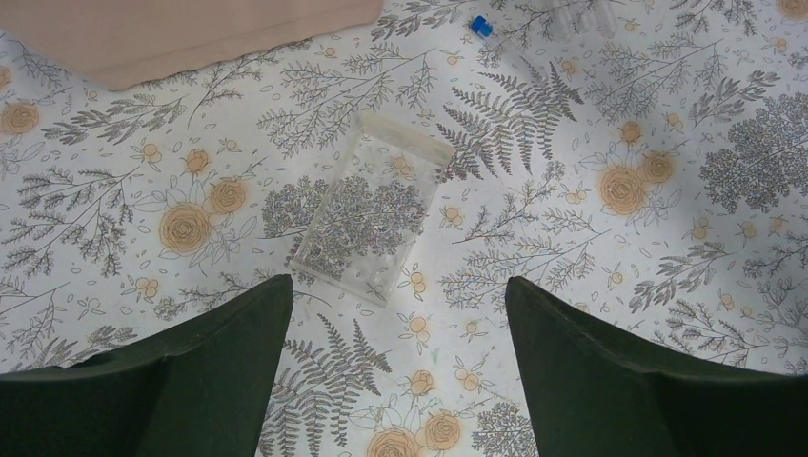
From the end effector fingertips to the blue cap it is twelve inches.
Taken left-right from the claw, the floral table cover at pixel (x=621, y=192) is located eight inches right.
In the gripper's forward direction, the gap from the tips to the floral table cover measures seven inches.
